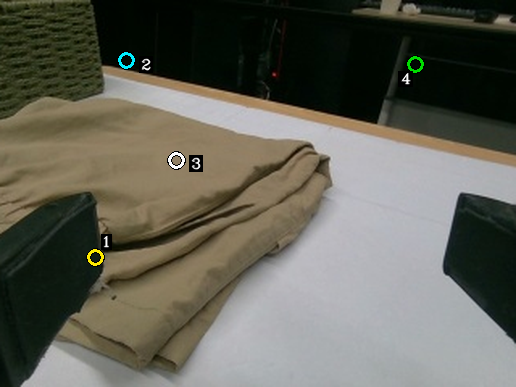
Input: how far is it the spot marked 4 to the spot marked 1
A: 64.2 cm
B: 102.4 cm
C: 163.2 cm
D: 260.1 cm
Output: C
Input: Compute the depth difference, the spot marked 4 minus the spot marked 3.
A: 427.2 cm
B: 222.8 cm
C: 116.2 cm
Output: C
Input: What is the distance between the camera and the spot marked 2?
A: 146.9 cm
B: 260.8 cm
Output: A
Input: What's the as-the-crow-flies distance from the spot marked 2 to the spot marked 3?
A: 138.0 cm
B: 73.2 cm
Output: A
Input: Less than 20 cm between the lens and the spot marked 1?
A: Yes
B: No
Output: A
